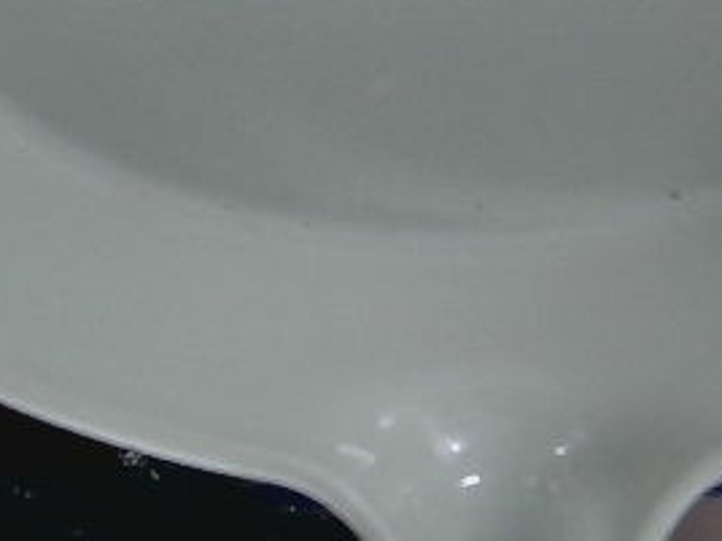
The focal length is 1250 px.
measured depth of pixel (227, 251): 18.4 centimeters
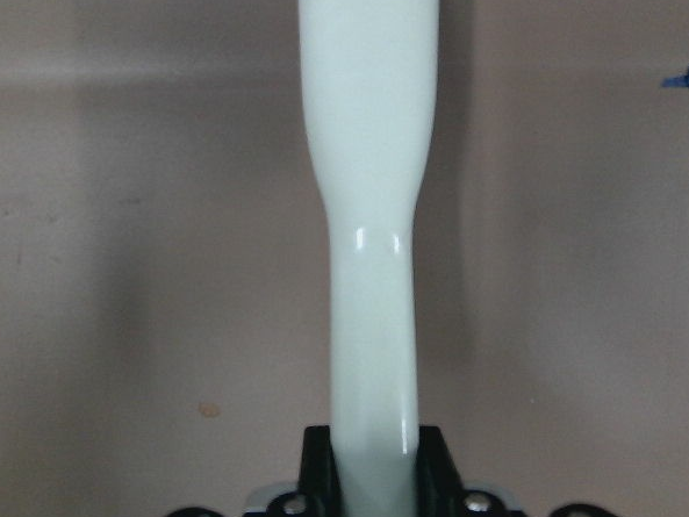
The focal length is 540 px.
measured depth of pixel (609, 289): 24.8 centimeters
